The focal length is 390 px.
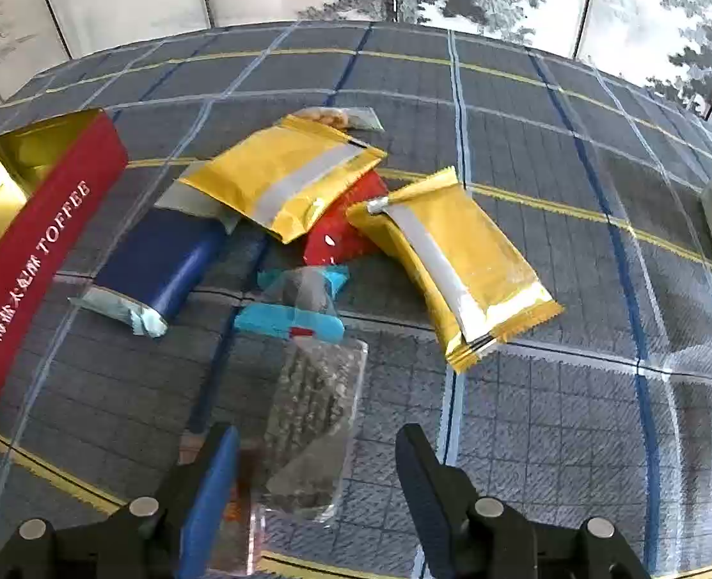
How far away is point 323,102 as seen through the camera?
30.1 centimetres

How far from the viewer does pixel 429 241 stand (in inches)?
7.05

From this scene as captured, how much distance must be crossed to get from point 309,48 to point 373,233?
317mm

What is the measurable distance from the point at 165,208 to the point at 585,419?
244 mm

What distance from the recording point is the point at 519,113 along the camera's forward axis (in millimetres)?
304

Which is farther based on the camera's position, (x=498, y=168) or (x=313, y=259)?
(x=498, y=168)

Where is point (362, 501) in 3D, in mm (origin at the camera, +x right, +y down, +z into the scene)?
(4, 80, 133)

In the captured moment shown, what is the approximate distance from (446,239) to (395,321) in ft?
0.150

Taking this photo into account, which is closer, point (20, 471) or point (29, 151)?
point (20, 471)

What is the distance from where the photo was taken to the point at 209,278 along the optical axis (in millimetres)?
193

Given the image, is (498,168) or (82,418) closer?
(82,418)

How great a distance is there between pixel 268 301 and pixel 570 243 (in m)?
0.179

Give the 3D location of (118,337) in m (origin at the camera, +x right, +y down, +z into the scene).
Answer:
(-0.119, 0.022, 0.172)

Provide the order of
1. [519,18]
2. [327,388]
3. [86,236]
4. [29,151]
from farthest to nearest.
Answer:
[519,18], [29,151], [86,236], [327,388]

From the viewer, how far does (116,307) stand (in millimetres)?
167

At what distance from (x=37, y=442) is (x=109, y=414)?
0.160 feet

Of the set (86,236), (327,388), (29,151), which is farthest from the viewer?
(29,151)

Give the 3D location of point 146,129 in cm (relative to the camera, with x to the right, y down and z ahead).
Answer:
(-18.0, -14.7, 29.3)

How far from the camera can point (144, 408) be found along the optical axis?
0.151 meters

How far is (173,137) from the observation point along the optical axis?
280 millimetres

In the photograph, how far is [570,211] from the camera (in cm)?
23.1

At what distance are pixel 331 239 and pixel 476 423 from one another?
110mm

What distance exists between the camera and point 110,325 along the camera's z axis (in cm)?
17.6
